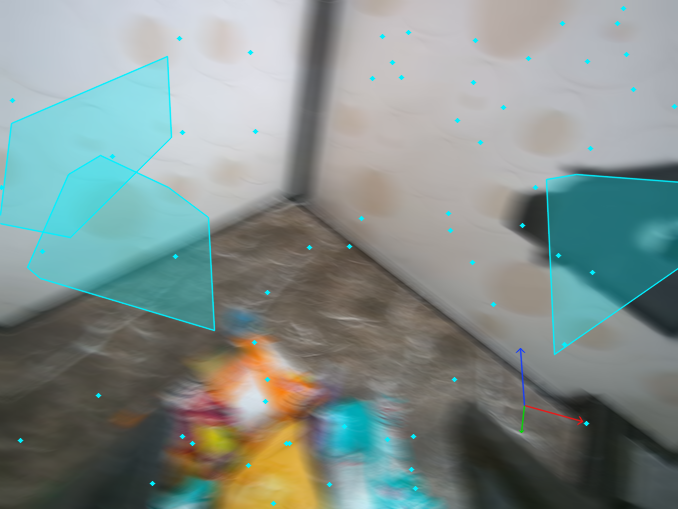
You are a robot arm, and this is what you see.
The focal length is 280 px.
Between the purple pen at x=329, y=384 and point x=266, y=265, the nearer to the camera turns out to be the purple pen at x=329, y=384.
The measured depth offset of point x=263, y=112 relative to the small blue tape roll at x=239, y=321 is 11.0cm.
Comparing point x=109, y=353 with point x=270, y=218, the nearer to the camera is point x=109, y=353.
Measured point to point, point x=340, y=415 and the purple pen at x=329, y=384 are 5.6cm apart.
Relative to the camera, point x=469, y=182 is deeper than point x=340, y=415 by 14.6cm.
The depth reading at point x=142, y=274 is 48.6cm.
